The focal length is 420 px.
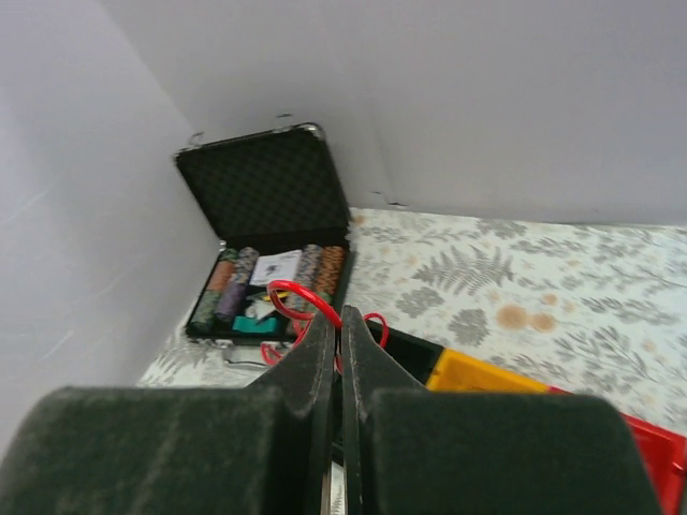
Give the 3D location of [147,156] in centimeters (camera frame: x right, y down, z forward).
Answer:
(-37.0, -20.0, 79.1)

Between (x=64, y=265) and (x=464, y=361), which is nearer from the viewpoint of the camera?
(x=464, y=361)

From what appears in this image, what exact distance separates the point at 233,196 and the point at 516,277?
51.6 centimetres

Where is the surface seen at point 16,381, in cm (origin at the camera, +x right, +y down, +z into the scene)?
(-51.2, 18.7, 65.2)

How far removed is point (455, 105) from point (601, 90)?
0.179 metres

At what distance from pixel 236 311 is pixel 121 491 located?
75.1 centimetres

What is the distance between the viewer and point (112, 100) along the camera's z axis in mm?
723

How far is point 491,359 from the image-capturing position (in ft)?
1.858

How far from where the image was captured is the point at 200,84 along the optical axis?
76.5 cm

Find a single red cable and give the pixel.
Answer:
[312,300]

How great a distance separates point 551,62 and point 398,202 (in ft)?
1.187

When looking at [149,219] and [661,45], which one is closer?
[661,45]

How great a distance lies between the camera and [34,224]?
64.8cm

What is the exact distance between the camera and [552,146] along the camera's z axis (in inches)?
22.85

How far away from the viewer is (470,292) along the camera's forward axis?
641 millimetres

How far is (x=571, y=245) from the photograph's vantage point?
2.061 ft

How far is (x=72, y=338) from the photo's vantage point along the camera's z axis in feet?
2.350

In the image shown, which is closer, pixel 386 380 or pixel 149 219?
pixel 386 380
